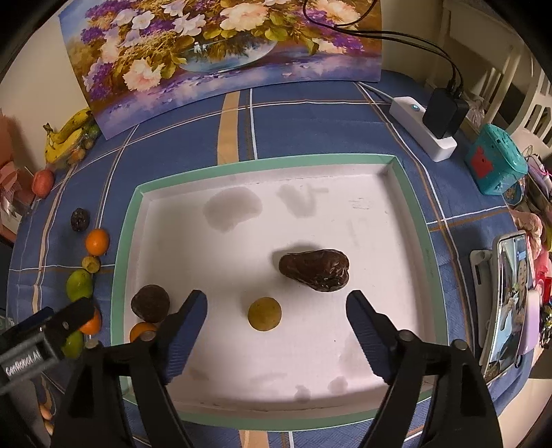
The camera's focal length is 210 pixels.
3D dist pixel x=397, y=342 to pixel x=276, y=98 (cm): 34
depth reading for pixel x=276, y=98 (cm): 28
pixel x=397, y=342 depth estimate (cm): 6
